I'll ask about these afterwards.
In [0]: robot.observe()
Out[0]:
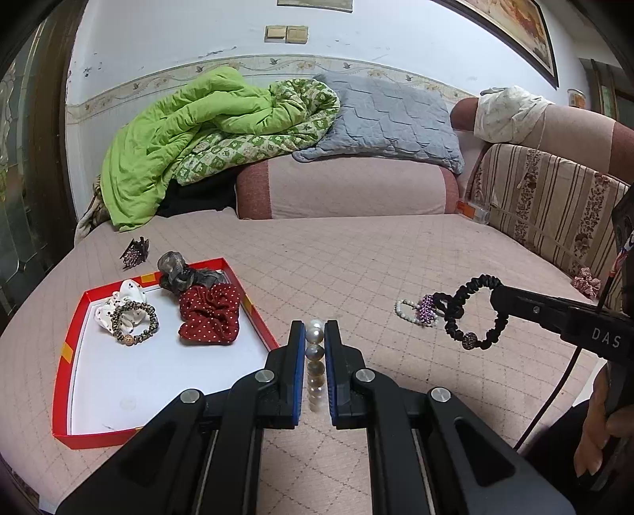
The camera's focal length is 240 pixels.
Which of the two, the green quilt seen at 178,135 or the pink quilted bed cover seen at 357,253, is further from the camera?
green quilt
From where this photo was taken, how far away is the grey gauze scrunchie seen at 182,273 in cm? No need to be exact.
29
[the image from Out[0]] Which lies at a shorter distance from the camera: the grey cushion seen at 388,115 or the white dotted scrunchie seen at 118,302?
white dotted scrunchie
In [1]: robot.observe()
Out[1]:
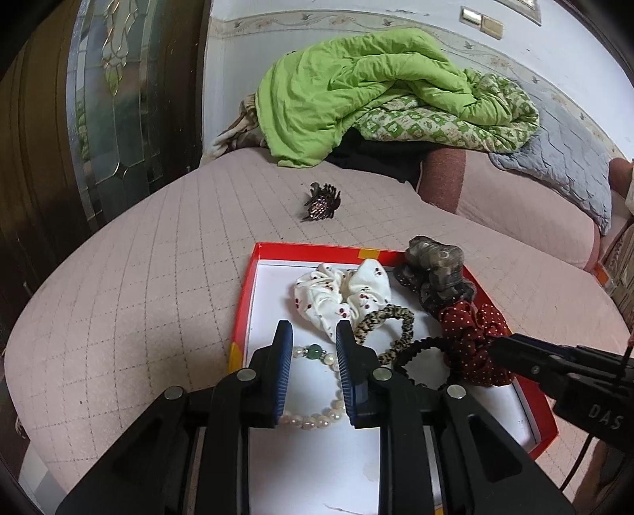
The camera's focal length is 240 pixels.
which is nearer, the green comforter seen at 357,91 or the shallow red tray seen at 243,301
shallow red tray
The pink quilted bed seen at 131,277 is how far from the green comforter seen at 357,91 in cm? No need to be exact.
60
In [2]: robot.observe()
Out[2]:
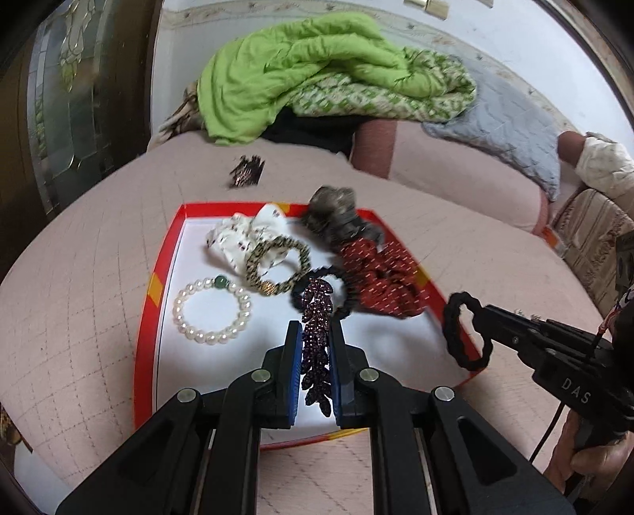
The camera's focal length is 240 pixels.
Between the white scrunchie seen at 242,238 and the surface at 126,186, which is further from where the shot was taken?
surface at 126,186
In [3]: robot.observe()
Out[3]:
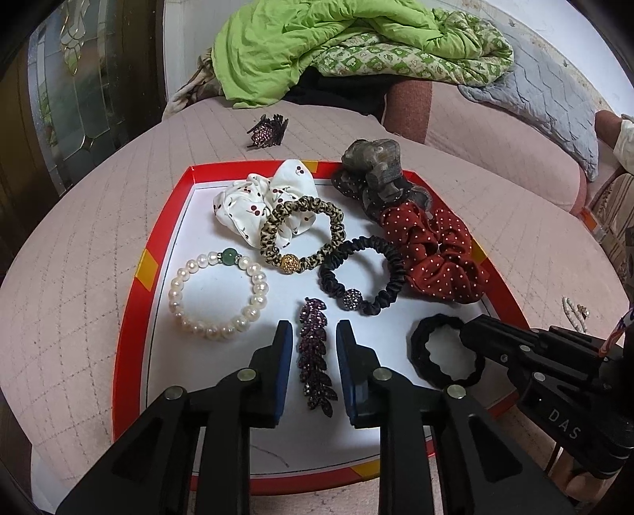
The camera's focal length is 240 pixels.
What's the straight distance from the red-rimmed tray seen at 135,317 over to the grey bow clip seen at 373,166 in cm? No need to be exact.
20
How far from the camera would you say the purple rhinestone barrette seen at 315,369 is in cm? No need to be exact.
12
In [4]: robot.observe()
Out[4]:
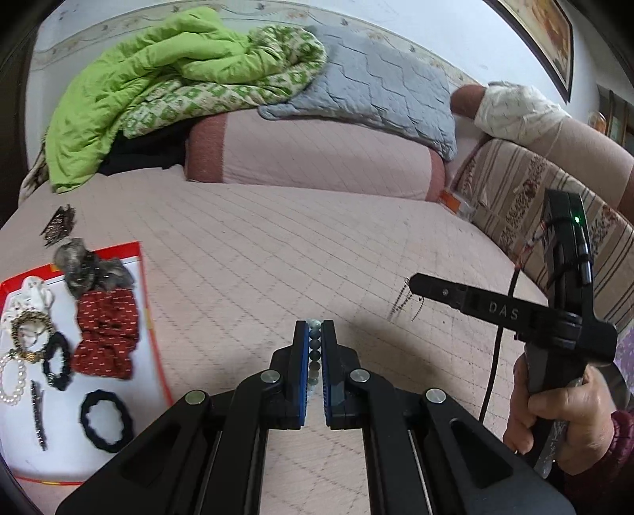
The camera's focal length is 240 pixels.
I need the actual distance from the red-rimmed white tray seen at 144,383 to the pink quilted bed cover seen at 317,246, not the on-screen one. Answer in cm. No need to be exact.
31
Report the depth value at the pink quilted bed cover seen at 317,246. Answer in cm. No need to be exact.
39
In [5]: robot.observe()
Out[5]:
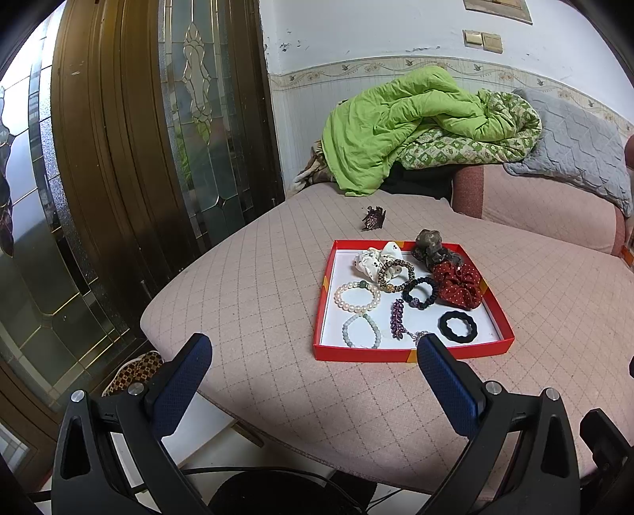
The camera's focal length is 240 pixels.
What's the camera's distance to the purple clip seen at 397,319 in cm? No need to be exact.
31
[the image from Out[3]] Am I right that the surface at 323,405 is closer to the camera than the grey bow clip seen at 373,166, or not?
Yes
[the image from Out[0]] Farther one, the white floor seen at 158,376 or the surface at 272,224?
surface at 272,224
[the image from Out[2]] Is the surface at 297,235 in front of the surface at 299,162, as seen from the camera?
Yes
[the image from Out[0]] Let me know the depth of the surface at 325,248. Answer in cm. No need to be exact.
51
